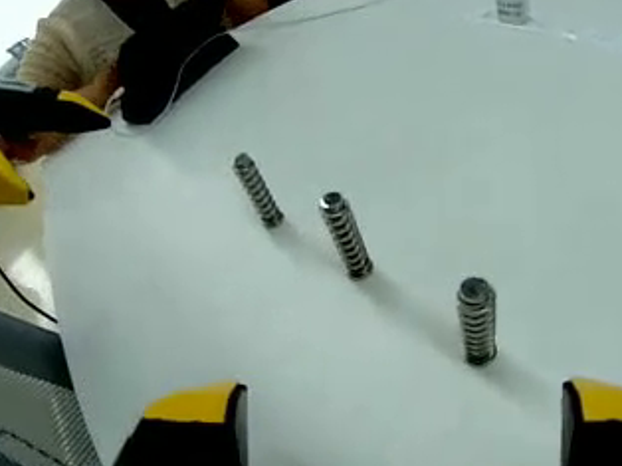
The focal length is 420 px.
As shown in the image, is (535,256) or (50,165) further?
(50,165)

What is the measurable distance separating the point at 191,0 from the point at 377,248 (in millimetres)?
472

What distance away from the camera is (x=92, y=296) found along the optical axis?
321 mm

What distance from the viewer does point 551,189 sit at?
9.25 inches

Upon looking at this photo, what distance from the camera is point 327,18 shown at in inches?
24.11

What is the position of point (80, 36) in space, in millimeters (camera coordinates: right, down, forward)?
(-413, -308, 576)

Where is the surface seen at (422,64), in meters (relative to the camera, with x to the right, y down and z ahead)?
(0.114, -0.179, 0.405)

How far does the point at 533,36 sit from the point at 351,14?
0.309 metres

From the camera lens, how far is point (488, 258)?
8.65 inches

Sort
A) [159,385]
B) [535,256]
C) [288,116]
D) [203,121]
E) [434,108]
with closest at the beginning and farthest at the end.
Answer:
[535,256] → [159,385] → [434,108] → [288,116] → [203,121]

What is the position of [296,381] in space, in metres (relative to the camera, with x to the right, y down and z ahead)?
(-0.010, 0.078, 0.211)

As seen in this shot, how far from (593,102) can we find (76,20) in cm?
76.0

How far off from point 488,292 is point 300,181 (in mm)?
208

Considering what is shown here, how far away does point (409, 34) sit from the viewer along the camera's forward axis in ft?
1.556

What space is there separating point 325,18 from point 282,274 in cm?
51.6

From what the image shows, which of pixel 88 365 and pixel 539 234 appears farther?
pixel 88 365

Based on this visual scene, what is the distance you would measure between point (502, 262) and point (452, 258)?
0.029 meters

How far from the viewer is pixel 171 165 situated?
0.424m

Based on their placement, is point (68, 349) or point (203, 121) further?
point (203, 121)

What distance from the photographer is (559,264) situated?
0.199 meters

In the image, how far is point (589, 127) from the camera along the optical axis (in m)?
0.258

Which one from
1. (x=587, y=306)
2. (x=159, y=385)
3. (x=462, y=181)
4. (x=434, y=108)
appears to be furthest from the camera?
(x=434, y=108)

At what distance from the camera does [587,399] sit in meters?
0.072
